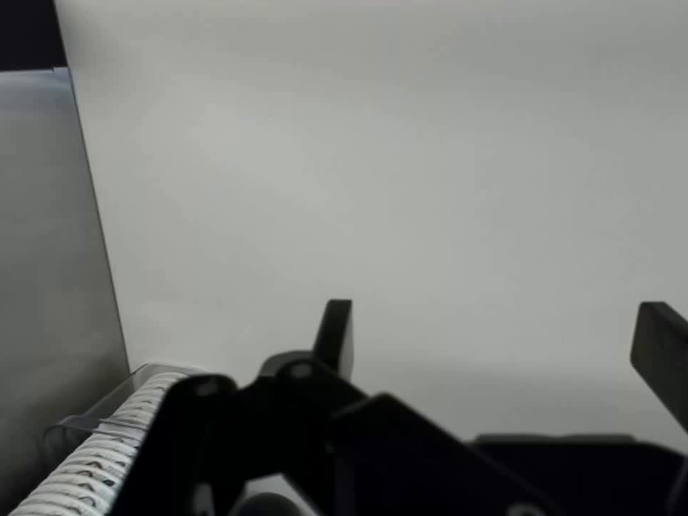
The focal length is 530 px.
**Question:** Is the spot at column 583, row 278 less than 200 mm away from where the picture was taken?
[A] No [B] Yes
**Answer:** A

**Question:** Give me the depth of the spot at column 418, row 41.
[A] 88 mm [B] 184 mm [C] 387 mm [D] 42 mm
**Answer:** C

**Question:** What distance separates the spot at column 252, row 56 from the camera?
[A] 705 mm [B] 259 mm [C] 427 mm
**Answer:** C

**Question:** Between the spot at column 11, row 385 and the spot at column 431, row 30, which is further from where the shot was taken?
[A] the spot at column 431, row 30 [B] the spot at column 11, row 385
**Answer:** B

